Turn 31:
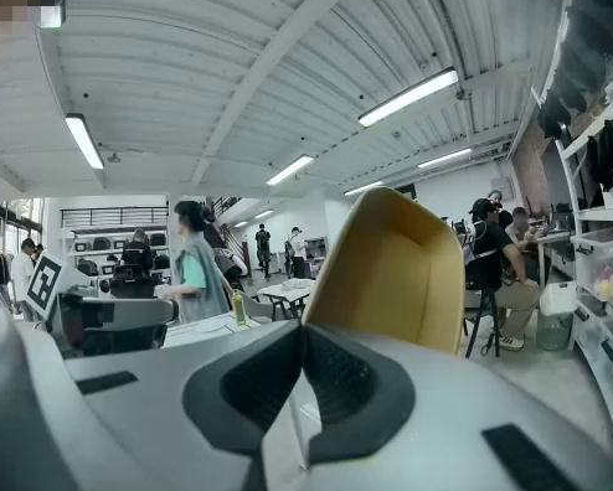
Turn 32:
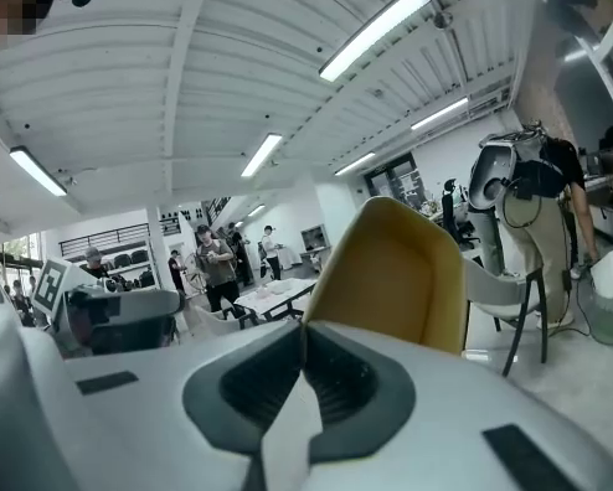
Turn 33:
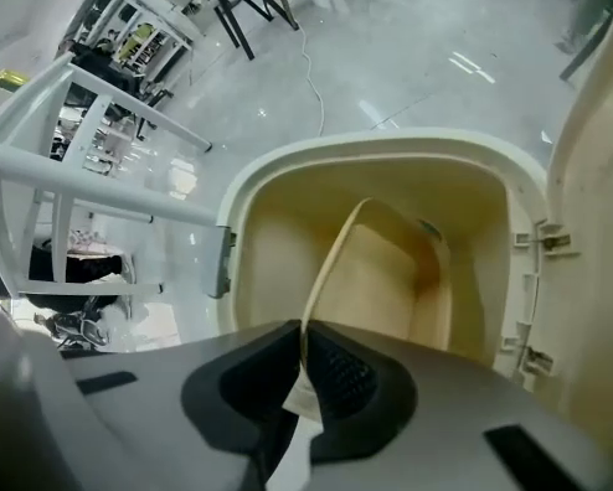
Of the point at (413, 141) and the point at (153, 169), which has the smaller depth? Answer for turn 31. The point at (153, 169).
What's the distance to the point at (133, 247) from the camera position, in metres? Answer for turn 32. 2.77 m.
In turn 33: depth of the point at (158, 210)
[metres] 0.45 m.
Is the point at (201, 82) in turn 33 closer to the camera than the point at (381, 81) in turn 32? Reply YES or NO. YES.
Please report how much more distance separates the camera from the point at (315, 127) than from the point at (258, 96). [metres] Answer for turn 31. 0.83 m.
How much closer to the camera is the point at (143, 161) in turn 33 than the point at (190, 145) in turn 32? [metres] 1.00 m.
